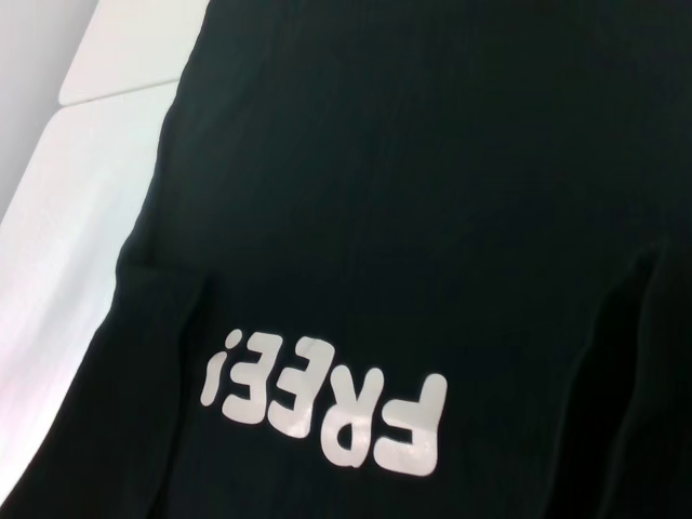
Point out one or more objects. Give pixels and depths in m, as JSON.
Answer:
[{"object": "shirt", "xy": [411, 162], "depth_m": 0.370}]

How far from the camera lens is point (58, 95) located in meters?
0.762

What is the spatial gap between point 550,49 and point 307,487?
25.5cm

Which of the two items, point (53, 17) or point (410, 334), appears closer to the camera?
point (410, 334)

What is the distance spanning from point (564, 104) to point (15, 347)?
0.514m

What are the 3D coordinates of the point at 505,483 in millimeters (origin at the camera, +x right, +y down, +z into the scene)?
(62, 90, 268)

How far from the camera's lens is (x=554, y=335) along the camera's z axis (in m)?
0.279

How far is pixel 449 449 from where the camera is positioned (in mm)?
289

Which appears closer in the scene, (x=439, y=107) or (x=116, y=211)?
(x=439, y=107)

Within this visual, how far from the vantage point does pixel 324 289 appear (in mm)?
374

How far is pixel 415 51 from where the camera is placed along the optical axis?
0.403 metres

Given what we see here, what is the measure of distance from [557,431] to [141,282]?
321 millimetres

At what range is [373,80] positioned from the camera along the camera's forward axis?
41.7cm

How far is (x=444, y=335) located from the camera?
0.312 meters

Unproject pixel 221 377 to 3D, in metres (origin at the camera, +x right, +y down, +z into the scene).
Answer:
(-0.080, 0.071, 0.400)

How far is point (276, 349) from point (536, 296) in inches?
6.24

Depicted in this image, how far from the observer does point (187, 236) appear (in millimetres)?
477

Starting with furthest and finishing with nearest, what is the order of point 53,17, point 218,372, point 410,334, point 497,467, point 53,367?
point 53,17
point 53,367
point 218,372
point 410,334
point 497,467
